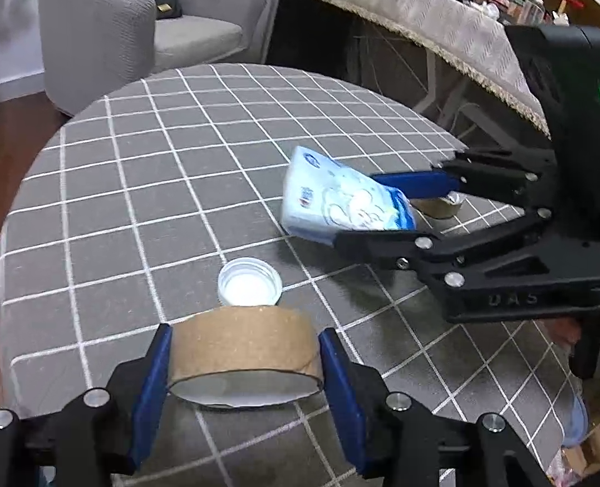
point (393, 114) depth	39.0cm
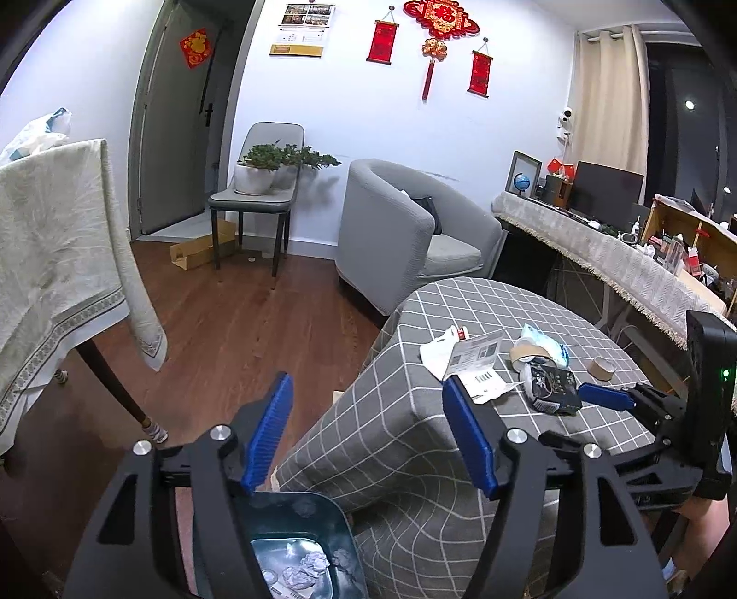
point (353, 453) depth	28.4cm
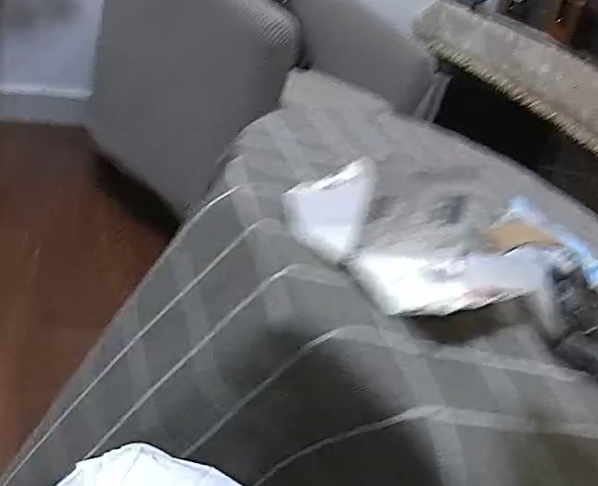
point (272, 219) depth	23.6cm
